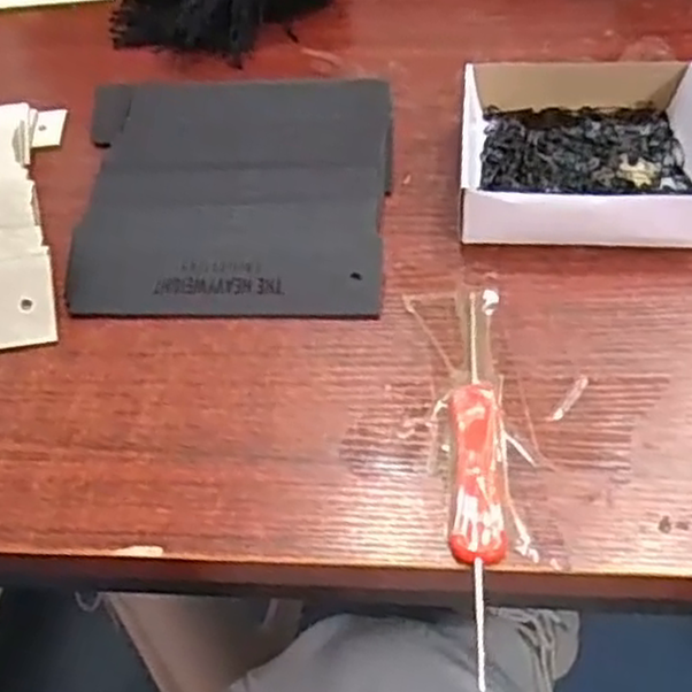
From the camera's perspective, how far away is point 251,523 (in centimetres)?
27.6

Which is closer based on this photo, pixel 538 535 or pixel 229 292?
pixel 538 535

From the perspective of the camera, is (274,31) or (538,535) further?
(274,31)

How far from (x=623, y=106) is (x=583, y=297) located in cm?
12.6

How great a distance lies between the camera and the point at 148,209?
37.3 cm

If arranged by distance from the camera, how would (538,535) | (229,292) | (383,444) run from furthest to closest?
(229,292) > (383,444) > (538,535)

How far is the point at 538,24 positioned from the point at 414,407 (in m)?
0.290

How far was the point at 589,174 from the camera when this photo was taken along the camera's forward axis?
1.222ft

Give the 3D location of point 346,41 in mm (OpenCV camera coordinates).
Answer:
(0, -177, 493)

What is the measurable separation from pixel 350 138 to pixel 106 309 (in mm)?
134

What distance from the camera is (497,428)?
29.0 cm

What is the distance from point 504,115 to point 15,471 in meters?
0.270

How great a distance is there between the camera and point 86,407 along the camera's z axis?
0.317 metres

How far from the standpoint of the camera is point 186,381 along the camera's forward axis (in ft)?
1.057

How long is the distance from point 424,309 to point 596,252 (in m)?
0.079

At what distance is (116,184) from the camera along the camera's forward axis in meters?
0.384

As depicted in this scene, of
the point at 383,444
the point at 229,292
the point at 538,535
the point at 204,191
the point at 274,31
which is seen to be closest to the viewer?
the point at 538,535

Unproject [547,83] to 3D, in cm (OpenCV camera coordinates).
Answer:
(9.7, -12.6, 41.0)

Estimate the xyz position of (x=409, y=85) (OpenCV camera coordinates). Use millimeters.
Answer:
(33, -136, 445)

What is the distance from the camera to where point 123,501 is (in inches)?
11.36

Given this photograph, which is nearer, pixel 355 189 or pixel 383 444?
pixel 383 444

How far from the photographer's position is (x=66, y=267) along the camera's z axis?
0.363 metres

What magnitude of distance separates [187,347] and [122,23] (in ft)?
0.927
